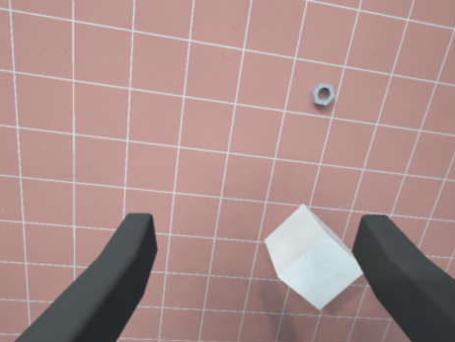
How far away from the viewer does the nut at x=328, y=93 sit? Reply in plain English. It's 7.0 in away.
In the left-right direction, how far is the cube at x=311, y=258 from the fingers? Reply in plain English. Close to 1.6 in to the right.
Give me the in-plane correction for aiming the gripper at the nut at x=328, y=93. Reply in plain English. Shift it 2.2 in to the right and 0.9 in up.
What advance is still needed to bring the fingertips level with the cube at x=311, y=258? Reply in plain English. Around 1.9 in forward.
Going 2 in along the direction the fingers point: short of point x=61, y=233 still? Yes.
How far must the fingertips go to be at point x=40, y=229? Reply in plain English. My estimate: 6.8 in.
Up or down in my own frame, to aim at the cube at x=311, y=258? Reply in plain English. Move the hand down.
